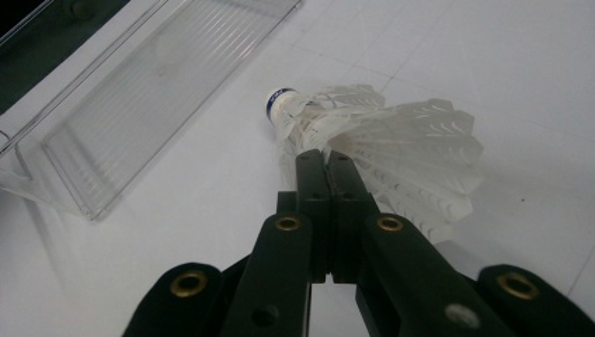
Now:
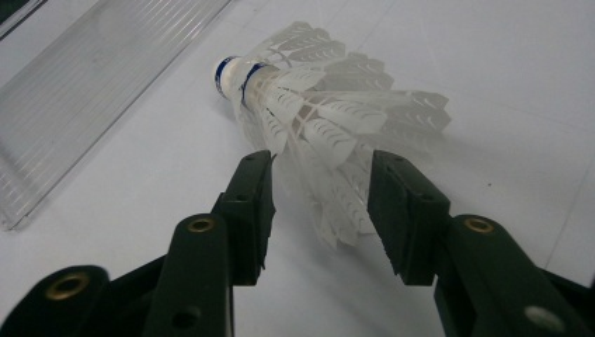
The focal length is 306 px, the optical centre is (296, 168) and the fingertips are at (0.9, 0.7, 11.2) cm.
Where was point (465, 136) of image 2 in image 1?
[502, 154]
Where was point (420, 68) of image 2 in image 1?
[459, 87]
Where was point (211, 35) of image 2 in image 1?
[262, 53]
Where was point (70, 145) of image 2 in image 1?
[140, 149]
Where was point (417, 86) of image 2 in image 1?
[458, 105]
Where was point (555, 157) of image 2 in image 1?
[590, 177]
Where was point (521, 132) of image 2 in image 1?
[557, 151]
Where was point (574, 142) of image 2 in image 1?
out of view
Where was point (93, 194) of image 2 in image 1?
[159, 193]
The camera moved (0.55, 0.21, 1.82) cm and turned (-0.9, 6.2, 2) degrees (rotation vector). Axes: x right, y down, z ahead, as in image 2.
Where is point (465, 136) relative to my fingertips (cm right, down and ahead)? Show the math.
In image 1: (502, 154)
Lens distortion: small
With the camera's turn undone = (502, 154) rotated by (0.9, -6.2, -2) degrees = (457, 144)
Shift in x = 457 - 465 = -8 px, too small to triangulate
Depth by eye ≈ 14.0 cm
Right of the camera = (x - centre x) * depth / focal length = (465 - 296) * 14.0 / 306 = 7.7 cm
Down from the camera = (y - centre y) * depth / focal length = (136 - 168) * 14.0 / 306 = -1.5 cm
From the fingertips = (right, down, depth) - fingertips = (7.7, -1.5, 14.0) - (0.9, 0.7, 11.2) = (6.8, -2.2, 2.8) cm
Would closing now pinch that exact spot? no
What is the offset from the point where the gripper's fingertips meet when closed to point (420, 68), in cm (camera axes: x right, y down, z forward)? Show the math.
In image 1: (459, 87)
Lens distortion: small
With the camera's turn undone = (459, 87) rotated by (0.9, -6.2, -2) degrees = (416, 81)
Shift in y = 81 - 68 = 13 px
Pixels from centre = 81 - 168 = -87 px
Depth = (focal length * move down - pixels from centre * move ahead) / shift = (306 * 0.21 - (-87) * 1.82) / 13 = (64.26 - (-158.34)) / 13 = 222.6 / 13 = 17.1 cm
Right of the camera = (x - centre x) * depth / focal length = (420 - 296) * 17.1 / 306 = 6.9 cm
Down from the camera = (y - centre y) * depth / focal length = (68 - 168) * 17.1 / 306 = -5.6 cm
From the fingertips = (right, down, depth) - fingertips = (6.9, -5.6, 17.1) - (0.9, 0.7, 11.2) = (6.0, -6.3, 5.9) cm
Would closing now pinch that exact spot? no
